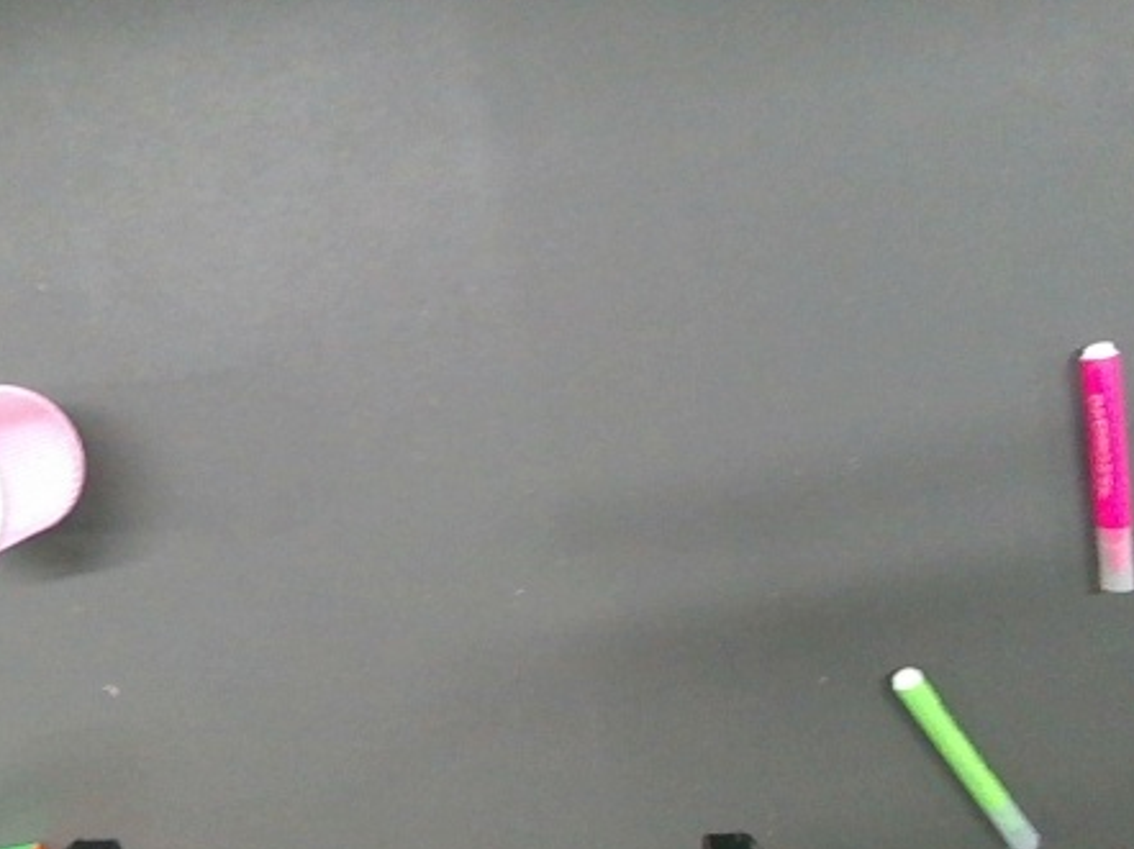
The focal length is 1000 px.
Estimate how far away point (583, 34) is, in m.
0.476
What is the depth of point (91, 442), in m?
0.529
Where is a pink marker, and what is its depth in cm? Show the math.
Pixel: (1101, 362)
Edges: (1099, 342), (1119, 590)
Size in the image = sqrt((1119 - 1099)**2 + (590 - 342)**2) = 249 px
Actual size ~ 13.2 cm
Distance from the camera = focal length * actual size / size in the image = 1000 * 13.2 / 249 = 53.0 cm
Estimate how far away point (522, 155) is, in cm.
48.9
